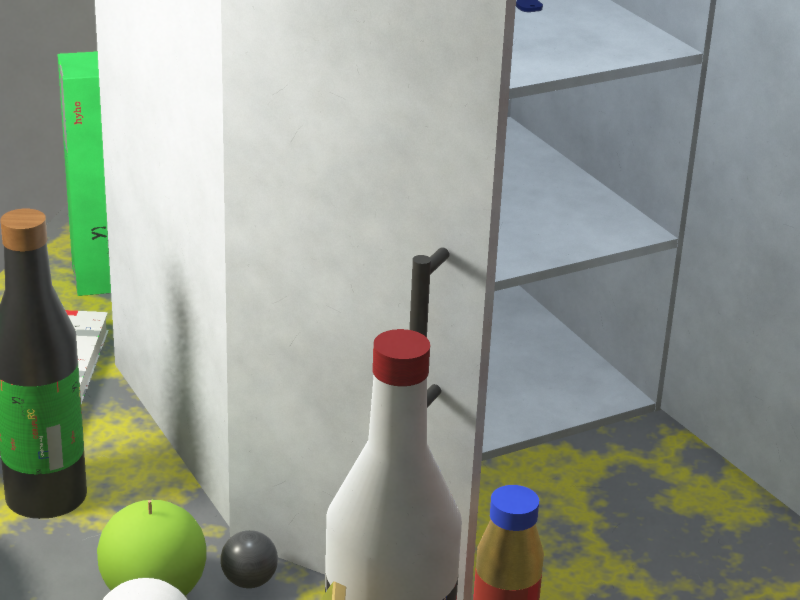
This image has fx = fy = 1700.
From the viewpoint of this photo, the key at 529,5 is 129.7 centimetres away.
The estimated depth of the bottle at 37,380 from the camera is 117.9 centimetres.
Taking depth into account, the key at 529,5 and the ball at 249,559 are 47.1 centimetres apart.
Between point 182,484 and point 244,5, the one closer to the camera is point 244,5.
